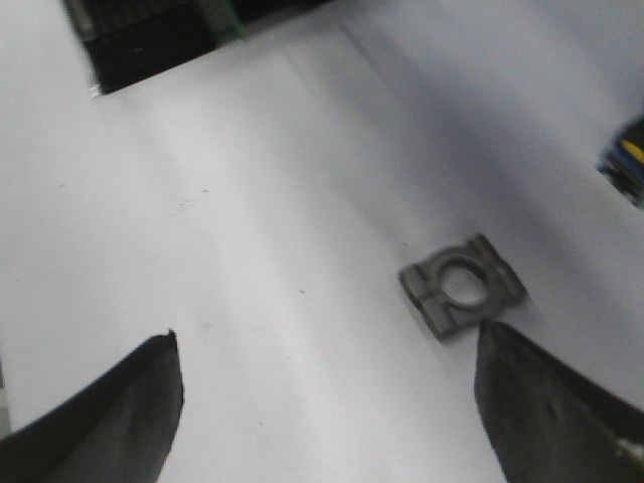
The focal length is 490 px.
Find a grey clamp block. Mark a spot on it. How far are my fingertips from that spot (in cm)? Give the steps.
Where the fingertips would meet: at (331, 366), depth ≈ 11.7 cm
Grey clamp block: at (446, 314), depth ≈ 24.9 cm
Forward = object depth − fingertip depth = 24.9 − 11.7 = 13.2 cm
Right of the fingertips ≈ 6.1 cm
Down from the fingertips ≈ 1.0 cm
Distance = √(forward² + right² + down²) = √(13.2² + 6.1² + 1.0²) = 14.6 cm
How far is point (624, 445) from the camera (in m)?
0.07
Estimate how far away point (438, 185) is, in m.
0.30
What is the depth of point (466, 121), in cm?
32.0
